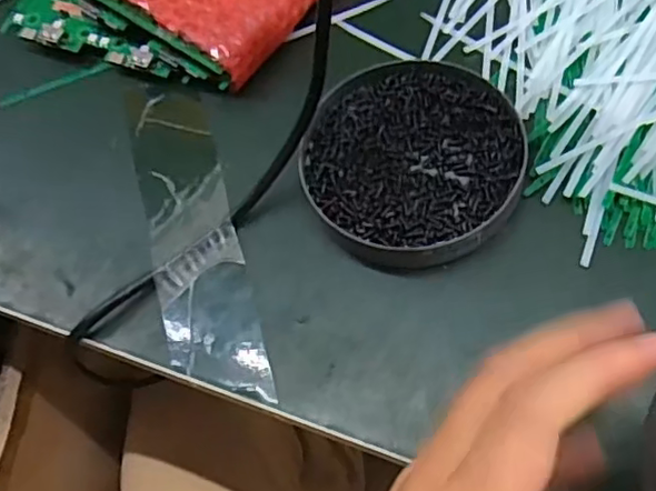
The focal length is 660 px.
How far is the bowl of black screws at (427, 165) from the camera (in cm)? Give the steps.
Endpoints: (297, 165), (527, 165)
Actual size: about 11.8 cm
Size in pixels = 527 - 297 = 230 px
Depth = focal length * actual size / size in pixels = 660 * 11.8 / 230 = 33.9 cm
